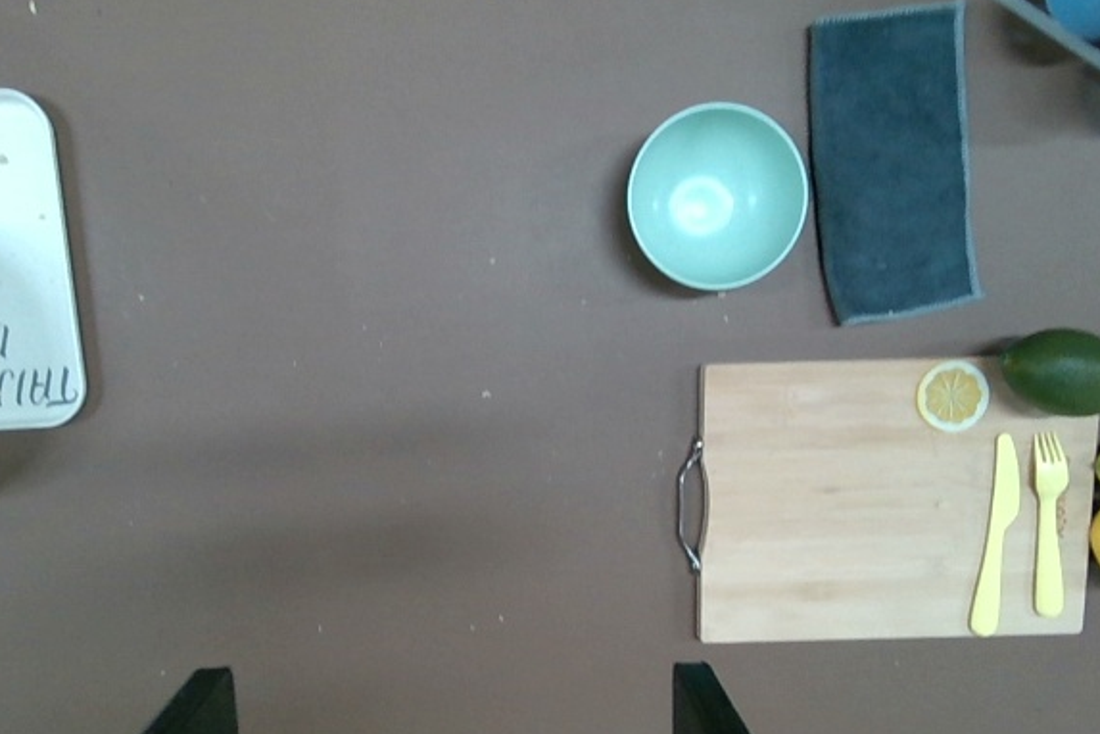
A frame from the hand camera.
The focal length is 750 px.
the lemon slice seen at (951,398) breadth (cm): 5.8
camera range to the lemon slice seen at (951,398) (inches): 23.8
